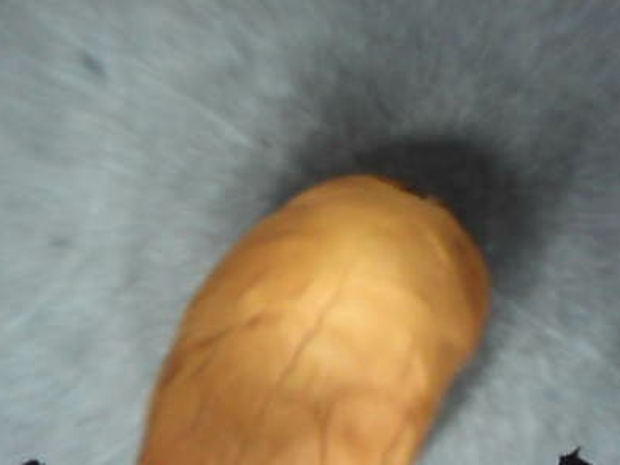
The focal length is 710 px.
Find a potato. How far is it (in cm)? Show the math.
Pixel: (325, 337)
Edge pixels: (173, 346), (412, 459)
Apparent size = √((412 - 173)² + (459 - 346)²) = 264 px
Actual size ≈ 4.5 cm
Distance = focal length · actual size / apparent size = 710 · 4.5 / 264 = 12.1 cm
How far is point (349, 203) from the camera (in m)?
0.118
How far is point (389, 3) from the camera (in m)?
0.136
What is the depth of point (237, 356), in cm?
11.4
